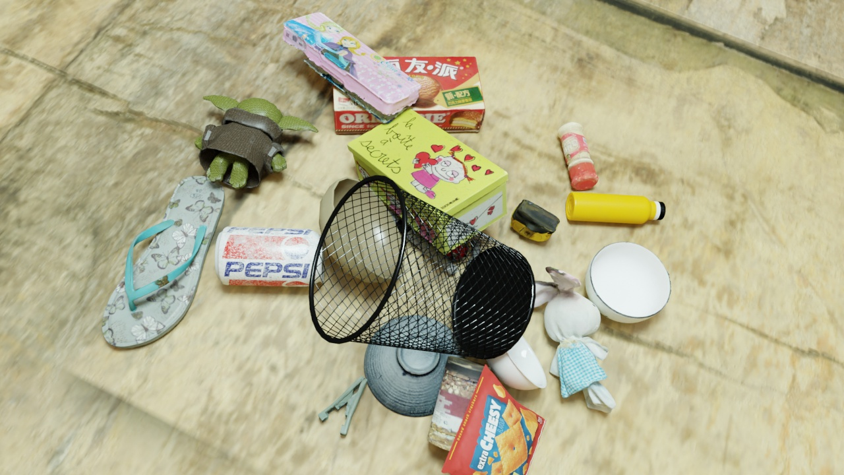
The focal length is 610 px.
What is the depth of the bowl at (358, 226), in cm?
82.0
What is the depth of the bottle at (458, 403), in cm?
74.3
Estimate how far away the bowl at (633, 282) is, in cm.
84.9
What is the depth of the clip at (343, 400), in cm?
76.5
